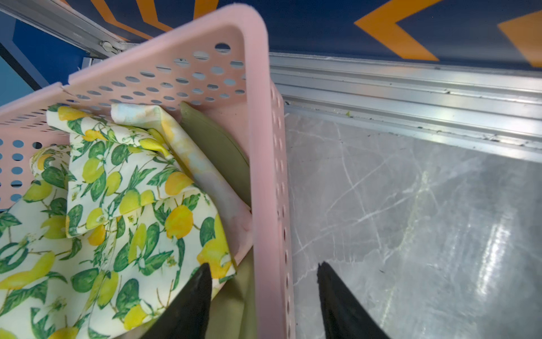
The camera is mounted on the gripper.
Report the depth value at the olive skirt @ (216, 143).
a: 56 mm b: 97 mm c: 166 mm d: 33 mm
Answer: c: 166 mm
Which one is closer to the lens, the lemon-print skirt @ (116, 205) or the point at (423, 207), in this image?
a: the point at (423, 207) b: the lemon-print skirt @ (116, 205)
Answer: a: the point at (423, 207)
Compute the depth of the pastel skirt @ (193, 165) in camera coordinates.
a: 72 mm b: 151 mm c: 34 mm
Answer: b: 151 mm
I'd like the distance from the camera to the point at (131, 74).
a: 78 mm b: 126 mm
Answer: b: 126 mm
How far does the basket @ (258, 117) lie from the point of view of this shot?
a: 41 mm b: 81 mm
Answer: b: 81 mm
